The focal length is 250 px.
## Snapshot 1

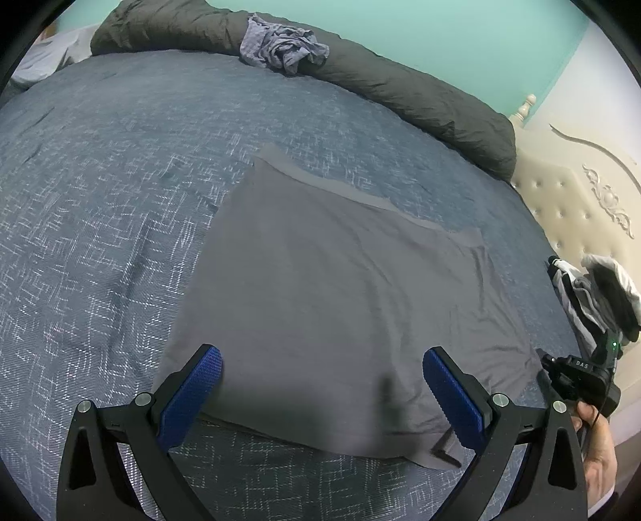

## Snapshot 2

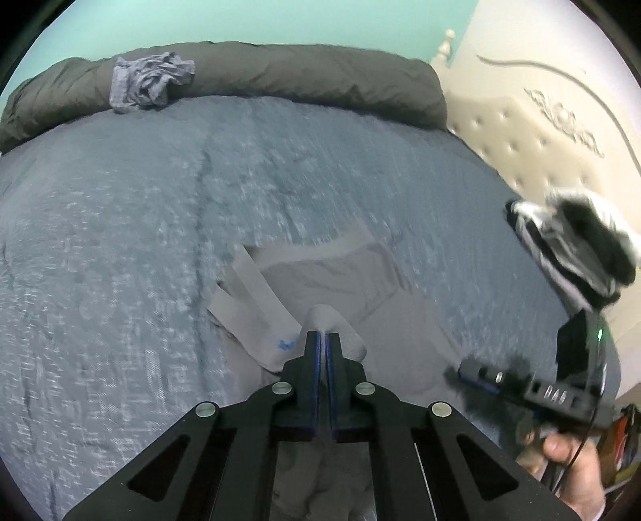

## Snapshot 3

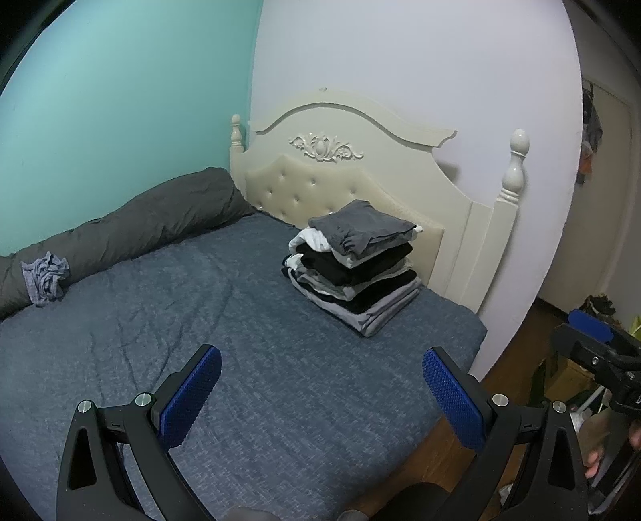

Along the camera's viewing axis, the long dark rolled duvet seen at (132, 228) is 84.2 cm out.
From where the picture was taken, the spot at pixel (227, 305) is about 70.9 cm away.
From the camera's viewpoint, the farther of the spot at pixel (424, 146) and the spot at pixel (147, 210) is the spot at pixel (147, 210).
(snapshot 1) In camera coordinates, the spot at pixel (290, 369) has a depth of 13.2 cm.
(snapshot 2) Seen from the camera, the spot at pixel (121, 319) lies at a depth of 16.0 cm.
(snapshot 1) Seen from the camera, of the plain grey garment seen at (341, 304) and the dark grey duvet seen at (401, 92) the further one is the dark grey duvet.
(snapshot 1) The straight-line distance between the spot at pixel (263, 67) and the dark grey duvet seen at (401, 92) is 45.4 cm.
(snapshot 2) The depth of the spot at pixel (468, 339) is 25.7 cm.
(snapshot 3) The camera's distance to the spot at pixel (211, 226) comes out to 110.5 cm.
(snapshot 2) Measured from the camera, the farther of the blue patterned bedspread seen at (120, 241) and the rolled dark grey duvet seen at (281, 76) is the rolled dark grey duvet.
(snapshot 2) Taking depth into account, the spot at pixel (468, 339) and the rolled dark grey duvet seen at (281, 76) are 79.1 cm apart.
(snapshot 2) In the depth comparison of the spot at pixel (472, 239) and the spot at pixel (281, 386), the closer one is the spot at pixel (281, 386).
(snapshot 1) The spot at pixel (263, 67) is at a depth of 50.8 cm.
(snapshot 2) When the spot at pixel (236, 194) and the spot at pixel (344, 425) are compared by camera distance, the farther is the spot at pixel (236, 194).
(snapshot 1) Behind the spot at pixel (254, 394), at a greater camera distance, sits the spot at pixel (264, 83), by 29.2 cm.
